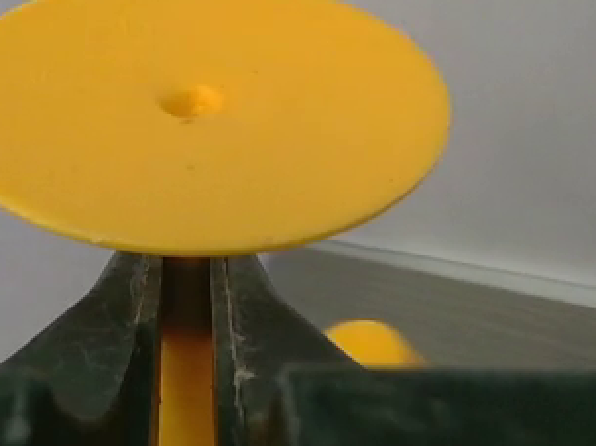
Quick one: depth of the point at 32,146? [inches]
4.0 in
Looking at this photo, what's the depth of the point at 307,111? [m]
0.115 m
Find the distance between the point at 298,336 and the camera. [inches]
3.6 in
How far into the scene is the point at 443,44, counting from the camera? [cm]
56.8 cm
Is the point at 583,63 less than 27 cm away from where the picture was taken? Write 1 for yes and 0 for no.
0
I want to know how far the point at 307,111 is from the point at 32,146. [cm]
4.0 cm
